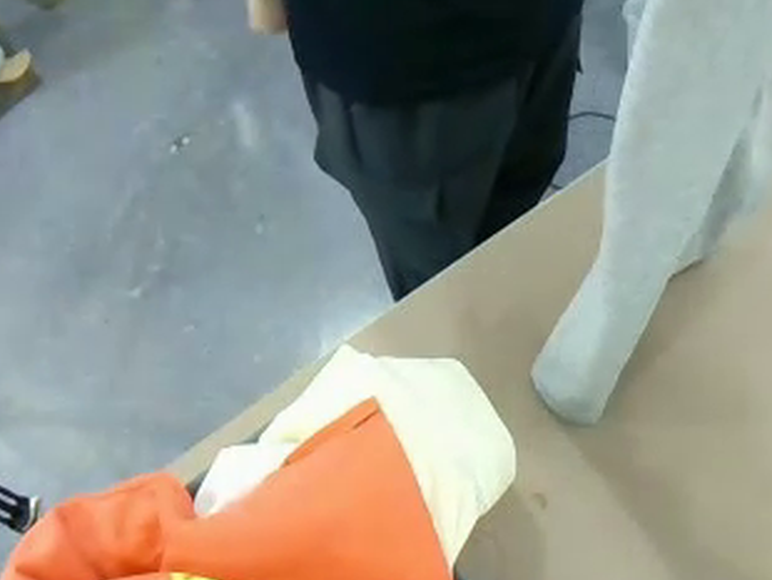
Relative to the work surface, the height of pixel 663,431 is 0 millimetres.
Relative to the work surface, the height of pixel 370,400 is 138 millimetres.
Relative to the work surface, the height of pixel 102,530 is 134 millimetres.
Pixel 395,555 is 160 millimetres above the work surface.
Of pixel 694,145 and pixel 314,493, pixel 694,145 is higher.
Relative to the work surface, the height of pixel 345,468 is 164 millimetres.
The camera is 620 millimetres above the work surface.
